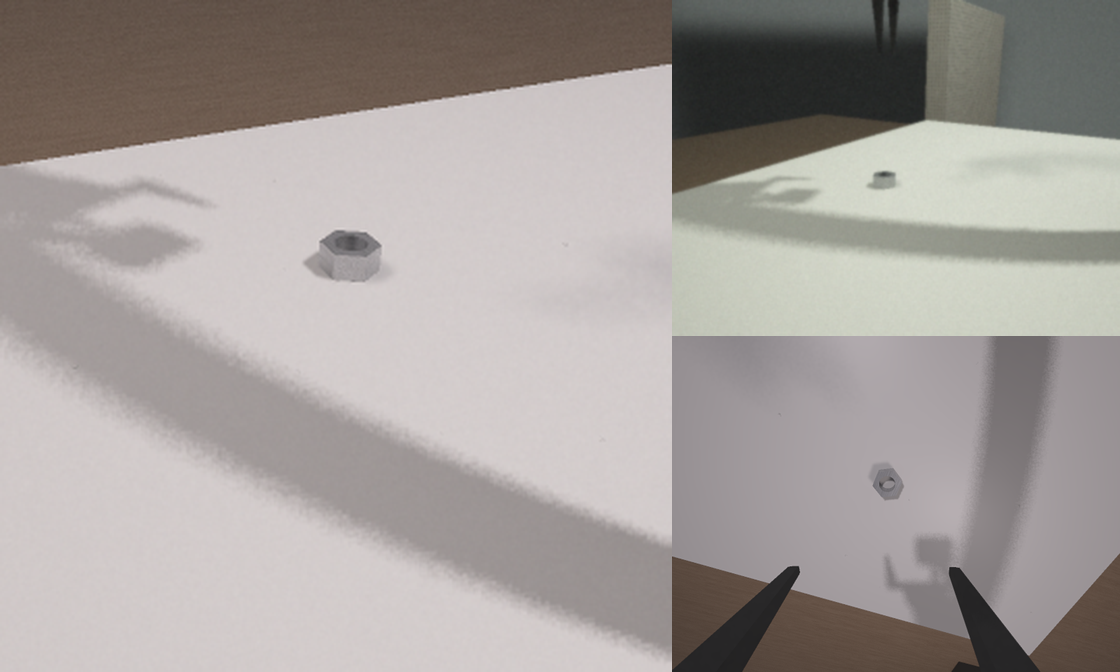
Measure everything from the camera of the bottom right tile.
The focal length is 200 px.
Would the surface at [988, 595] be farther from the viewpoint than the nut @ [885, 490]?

Yes

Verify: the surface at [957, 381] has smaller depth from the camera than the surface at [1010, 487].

Yes

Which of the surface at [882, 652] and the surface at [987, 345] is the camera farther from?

Depth comparison of the surface at [882, 652] and the surface at [987, 345]: the farther is the surface at [882, 652].

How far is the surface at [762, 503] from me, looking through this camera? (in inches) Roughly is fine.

Measured from the camera, the surface at [762, 503] is 13 in away.

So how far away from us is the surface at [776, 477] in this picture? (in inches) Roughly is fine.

The surface at [776, 477] is at a depth of 12 in.

